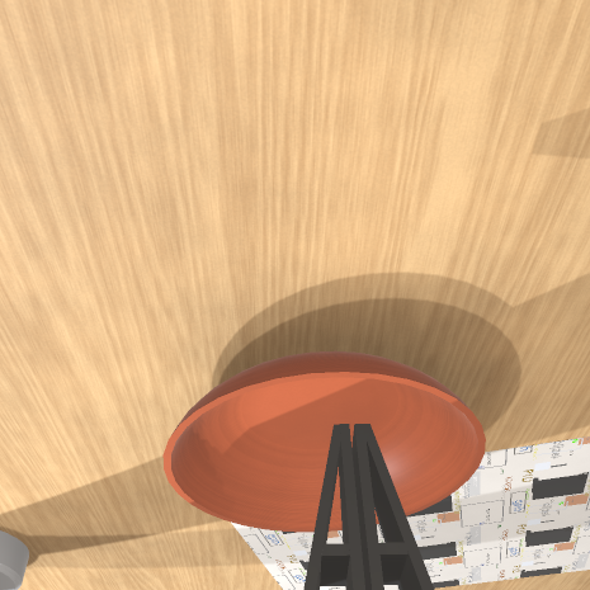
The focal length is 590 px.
Which sits nearest the claw tips: the bowl at column 289, row 433 or the sheet of paper at column 560, row 506?
The bowl.
Lateral offset direction of the point at column 81, row 9 relative to the TCP: left or right?
Left.
Relative to my gripper, is the point at column 132, row 453 on the left or the right?
Left.
Check whether the end effector's approach axis comes within 50mm of the point at column 551, row 127.
No.
In gripper-forward terms, how far away is the point at column 81, row 9 from the tips?
91mm.
How far is the point at column 551, row 127 beyond where the jaws currently end, along the gripper axis?
94mm.
